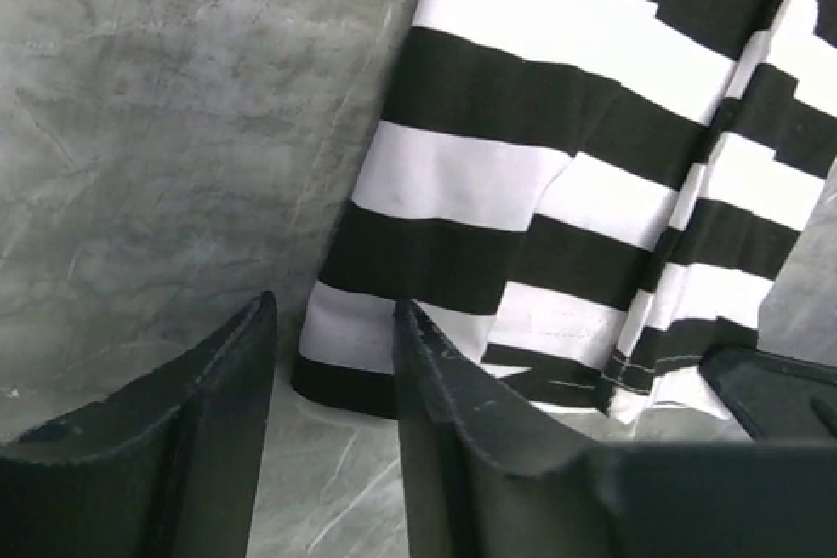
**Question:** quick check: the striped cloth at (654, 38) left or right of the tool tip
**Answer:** right

